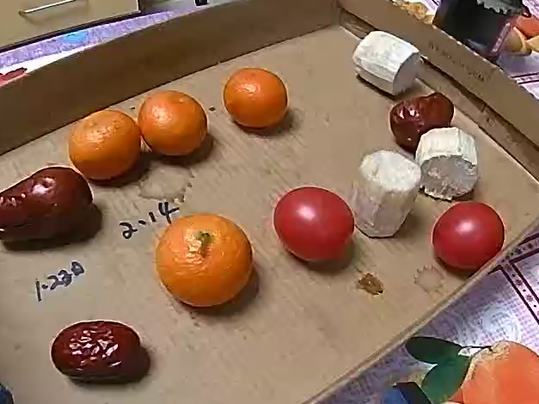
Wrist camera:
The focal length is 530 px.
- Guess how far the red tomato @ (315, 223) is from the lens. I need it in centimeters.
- 20.3 centimeters
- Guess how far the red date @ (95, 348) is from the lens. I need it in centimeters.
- 18.2 centimeters
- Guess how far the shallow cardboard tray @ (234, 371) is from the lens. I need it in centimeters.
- 19.4 centimeters
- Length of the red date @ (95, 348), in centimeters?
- 3.4 centimeters
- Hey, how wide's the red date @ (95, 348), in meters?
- 0.022 meters
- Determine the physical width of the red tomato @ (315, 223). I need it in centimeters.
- 3.2 centimeters
